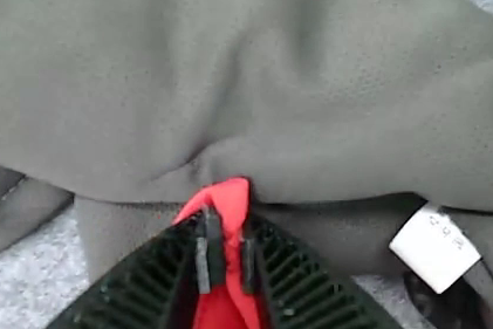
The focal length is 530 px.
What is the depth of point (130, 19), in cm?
13.1
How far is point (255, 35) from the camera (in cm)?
12.9
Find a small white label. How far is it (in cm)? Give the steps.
Pixel: (433, 247)
Opposite edges: (408, 220), (461, 274)
Apparent span = sqrt((461 - 408)^2 + (274 - 220)^2) = 76 px
Physical span: about 1.8 cm
Depth = focal length * physical span / apparent span = 530 * 1.8 / 76 = 12.6 cm
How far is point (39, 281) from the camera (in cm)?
14.7
